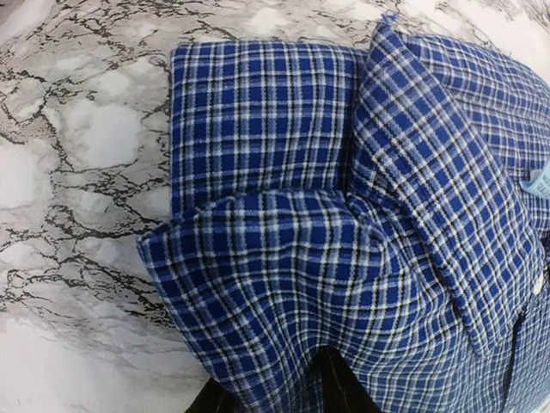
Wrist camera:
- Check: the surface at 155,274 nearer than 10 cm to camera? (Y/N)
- Y
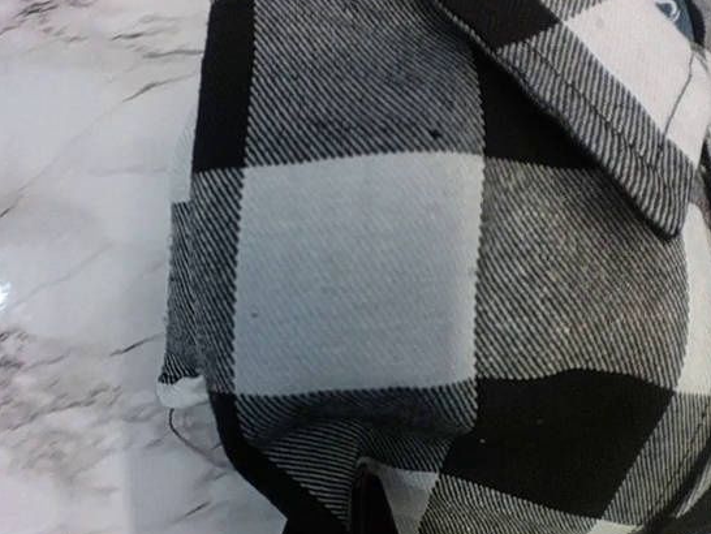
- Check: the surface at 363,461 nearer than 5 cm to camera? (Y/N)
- N
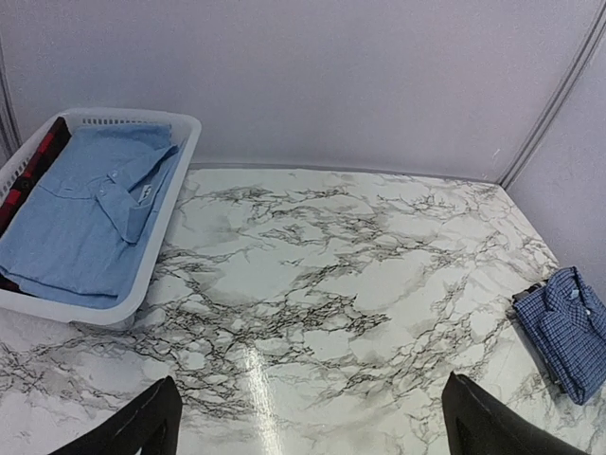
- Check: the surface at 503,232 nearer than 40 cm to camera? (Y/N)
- N
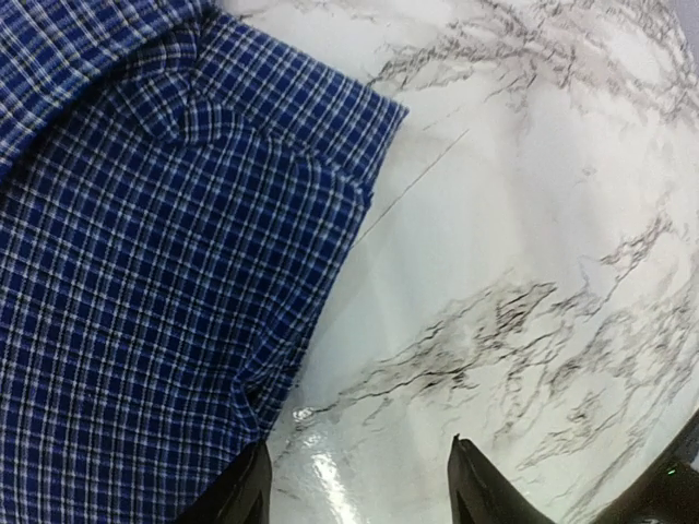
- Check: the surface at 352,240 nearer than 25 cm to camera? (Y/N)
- Y
